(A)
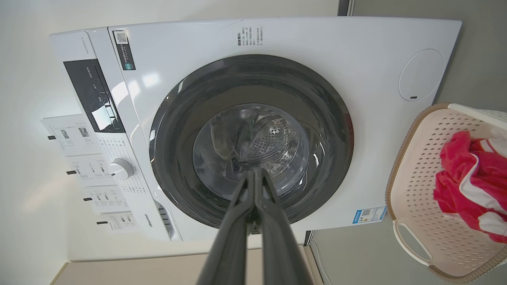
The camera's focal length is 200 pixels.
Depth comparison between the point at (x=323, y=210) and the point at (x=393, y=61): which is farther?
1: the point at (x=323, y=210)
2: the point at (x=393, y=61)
1: the point at (x=323, y=210)
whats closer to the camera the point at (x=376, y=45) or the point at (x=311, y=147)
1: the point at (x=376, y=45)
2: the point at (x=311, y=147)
1: the point at (x=376, y=45)
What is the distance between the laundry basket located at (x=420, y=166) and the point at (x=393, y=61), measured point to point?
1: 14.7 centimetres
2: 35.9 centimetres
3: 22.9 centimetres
3: 22.9 centimetres
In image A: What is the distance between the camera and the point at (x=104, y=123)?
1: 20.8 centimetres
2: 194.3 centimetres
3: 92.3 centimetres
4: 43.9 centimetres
4: 43.9 centimetres
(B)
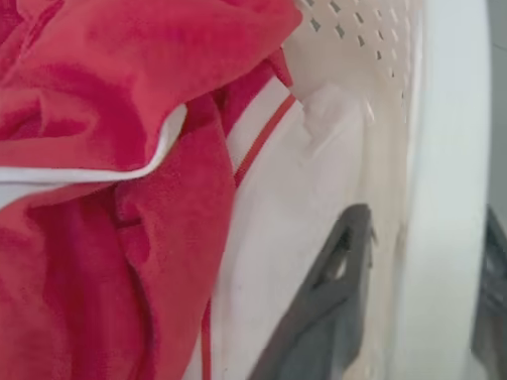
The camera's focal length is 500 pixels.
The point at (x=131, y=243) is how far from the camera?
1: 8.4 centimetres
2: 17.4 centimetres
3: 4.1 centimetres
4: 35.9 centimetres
2: 17.4 centimetres
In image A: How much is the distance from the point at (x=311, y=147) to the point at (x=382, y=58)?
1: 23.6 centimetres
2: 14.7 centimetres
1: 23.6 centimetres
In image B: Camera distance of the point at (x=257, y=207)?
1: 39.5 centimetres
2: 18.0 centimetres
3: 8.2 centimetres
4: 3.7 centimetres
2: 18.0 centimetres
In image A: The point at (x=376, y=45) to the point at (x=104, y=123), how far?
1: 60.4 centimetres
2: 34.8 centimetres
1: 60.4 centimetres
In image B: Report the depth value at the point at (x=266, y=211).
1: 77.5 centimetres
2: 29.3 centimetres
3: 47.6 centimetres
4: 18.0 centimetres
4: 18.0 centimetres
